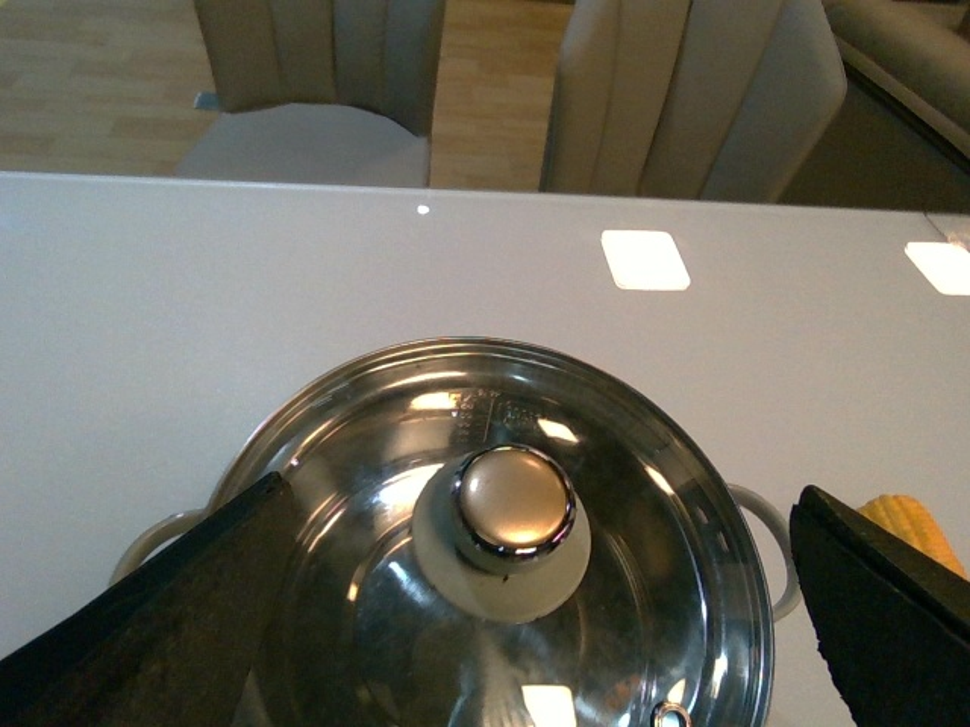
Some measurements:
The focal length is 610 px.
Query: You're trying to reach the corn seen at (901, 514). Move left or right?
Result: Right, as far as I can tell.
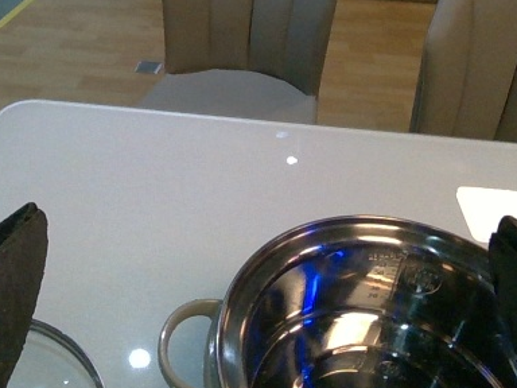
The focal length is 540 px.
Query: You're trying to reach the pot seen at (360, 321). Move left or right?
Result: Right, as far as I can tell.
